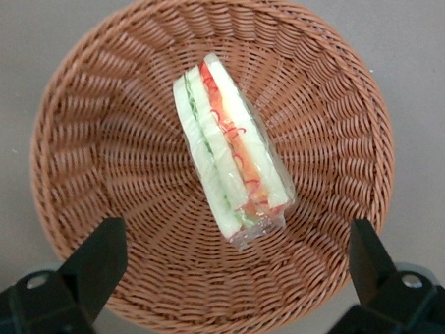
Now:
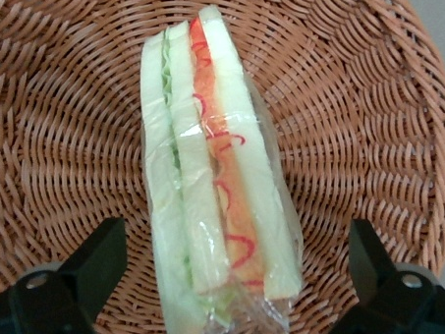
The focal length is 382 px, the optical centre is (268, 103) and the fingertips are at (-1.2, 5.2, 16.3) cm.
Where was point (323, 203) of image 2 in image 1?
[310, 168]
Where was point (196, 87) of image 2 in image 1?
[212, 105]
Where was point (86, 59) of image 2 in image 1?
[136, 102]
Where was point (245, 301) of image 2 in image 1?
[260, 211]
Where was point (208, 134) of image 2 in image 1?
[224, 130]
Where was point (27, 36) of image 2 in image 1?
[98, 95]
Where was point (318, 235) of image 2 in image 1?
[311, 190]
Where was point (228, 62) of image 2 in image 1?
[228, 87]
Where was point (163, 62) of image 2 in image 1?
[188, 94]
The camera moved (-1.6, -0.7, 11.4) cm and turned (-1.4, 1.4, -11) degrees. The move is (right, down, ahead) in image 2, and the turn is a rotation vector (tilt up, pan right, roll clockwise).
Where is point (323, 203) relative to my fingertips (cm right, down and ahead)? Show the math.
In image 1: (310, 168)
Lens distortion: small
Without the rotation = (310, 168) rotated by (1.4, -1.4, 11) degrees = (288, 164)
Parallax in y = 164 - 203 = -39 px
Pixels from centre = 164 - 103 = 61 px
Depth = (focal length * move down - pixels from centre * move ahead) / parallax = (382 * (-0.7) - 61 * 11.4) / (-39) = (-267.4 - 695.4) / (-39) = -962.8 / (-39) = 24.7 cm
Right of the camera = (x - centre x) * depth / focal length = (323 - 268) * 24.7 / 382 = 3.6 cm
Down from the camera = (y - centre y) * depth / focal length = (203 - 103) * 24.7 / 382 = 6.5 cm
From the fingertips = (right, down, depth) - fingertips = (3.6, 6.5, 24.7) - (-1.2, 5.2, 16.3) = (4.8, 1.3, 8.4) cm
Between the fingers? no
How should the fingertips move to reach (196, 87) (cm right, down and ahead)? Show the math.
In image 1: (212, 105)
Lens distortion: small
Without the rotation = (212, 105) rotated by (1.4, -1.4, 11) degrees = (204, 84)
Parallax in x = 204 - 196 = 8 px, too small to triangulate
Depth by eye ~ 16.3 cm
Right of the camera = (x - centre x) * depth / focal length = (196 - 268) * 16.3 / 382 = -3.1 cm
Down from the camera = (y - centre y) * depth / focal length = (87 - 103) * 16.3 / 382 = -0.7 cm
From the fingertips = (right, down, depth) - fingertips = (-3.1, -0.7, 16.3) - (-1.2, 5.2, 16.3) = (-1.9, -5.9, 0.0) cm
Between the fingers? no
